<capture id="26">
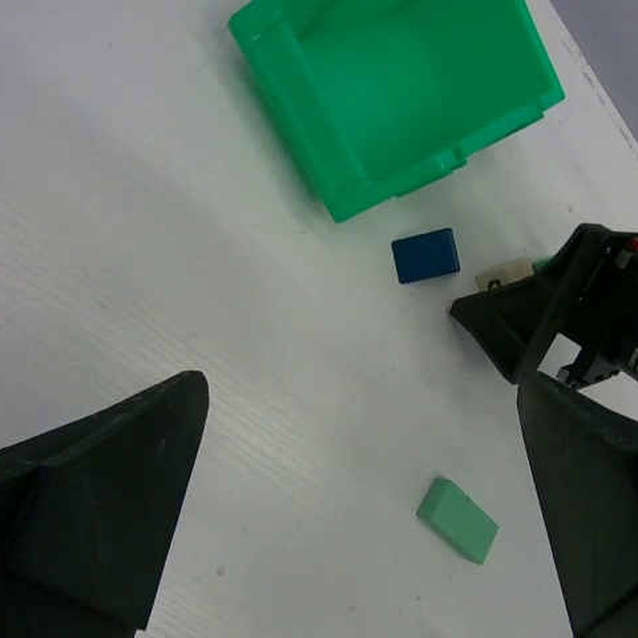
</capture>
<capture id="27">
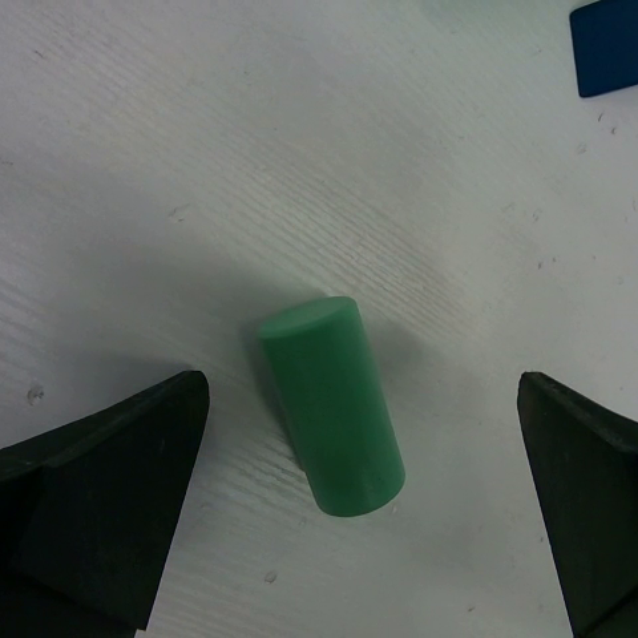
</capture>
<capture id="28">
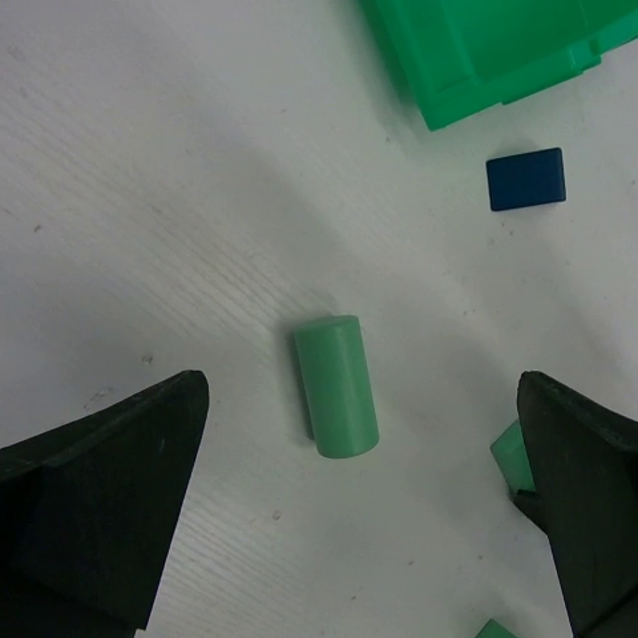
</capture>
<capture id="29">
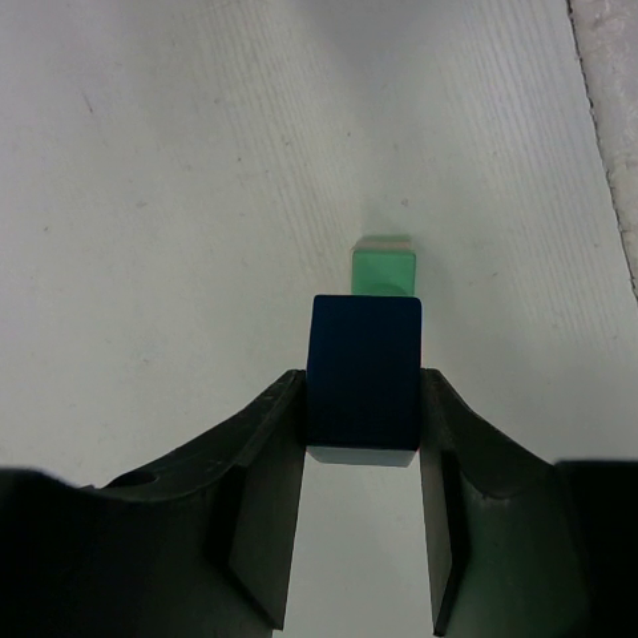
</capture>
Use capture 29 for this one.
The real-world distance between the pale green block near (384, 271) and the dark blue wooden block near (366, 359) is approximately 104 mm.
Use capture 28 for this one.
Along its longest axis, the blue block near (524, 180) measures 41 mm.
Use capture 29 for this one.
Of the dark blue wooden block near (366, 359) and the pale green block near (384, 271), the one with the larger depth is the pale green block.
